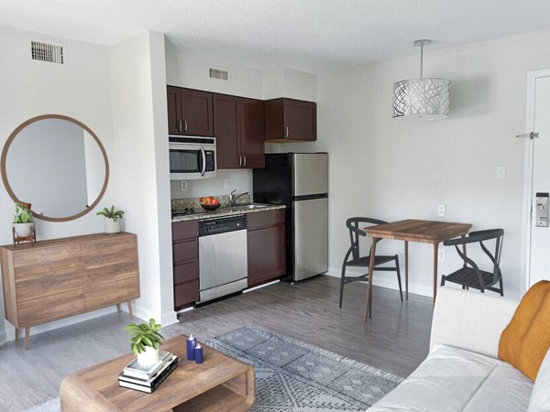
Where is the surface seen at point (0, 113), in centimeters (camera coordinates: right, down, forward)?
(-214, -73, 336)

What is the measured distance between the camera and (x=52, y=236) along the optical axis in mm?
3688

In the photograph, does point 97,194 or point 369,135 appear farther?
point 369,135

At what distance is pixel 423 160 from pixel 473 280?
1459 mm

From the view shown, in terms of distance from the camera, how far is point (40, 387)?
271 centimetres

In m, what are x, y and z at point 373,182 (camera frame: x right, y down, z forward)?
(1.10, -0.26, 4.79)

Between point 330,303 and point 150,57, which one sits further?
point 330,303

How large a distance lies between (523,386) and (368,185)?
321 centimetres

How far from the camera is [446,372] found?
74.9 inches

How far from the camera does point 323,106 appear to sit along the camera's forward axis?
17.1 feet

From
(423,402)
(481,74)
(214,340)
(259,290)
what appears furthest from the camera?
(259,290)

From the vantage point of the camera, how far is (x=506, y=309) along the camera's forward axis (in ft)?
6.81

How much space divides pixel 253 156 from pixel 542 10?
2.92m

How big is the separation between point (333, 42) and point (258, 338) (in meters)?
2.66

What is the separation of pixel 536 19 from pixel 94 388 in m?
3.91

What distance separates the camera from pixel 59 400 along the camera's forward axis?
254 cm

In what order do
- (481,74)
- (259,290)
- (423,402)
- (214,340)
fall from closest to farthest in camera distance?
1. (423,402)
2. (214,340)
3. (481,74)
4. (259,290)

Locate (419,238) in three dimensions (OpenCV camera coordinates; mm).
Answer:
(1145, 258, 3414)

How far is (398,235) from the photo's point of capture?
3.52m

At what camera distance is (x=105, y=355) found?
315 centimetres

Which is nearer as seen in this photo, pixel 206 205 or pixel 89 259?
pixel 89 259

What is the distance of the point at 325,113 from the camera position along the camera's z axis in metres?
5.18

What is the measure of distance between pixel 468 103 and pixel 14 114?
3970 mm
